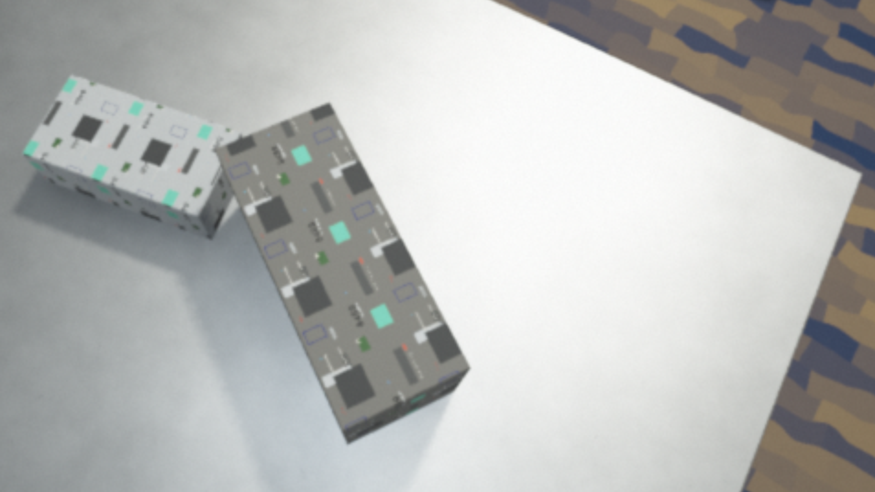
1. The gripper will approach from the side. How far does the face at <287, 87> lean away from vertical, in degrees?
90
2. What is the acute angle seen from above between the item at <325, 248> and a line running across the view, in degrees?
62
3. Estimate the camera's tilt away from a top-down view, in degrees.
21
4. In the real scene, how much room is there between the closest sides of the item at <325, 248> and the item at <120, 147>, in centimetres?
0.6
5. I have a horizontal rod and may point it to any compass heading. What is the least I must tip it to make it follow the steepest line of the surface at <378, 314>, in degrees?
0
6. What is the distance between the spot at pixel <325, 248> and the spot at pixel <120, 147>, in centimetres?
17.1
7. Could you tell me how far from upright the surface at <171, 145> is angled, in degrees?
90
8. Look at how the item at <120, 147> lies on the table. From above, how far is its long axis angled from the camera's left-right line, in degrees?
19
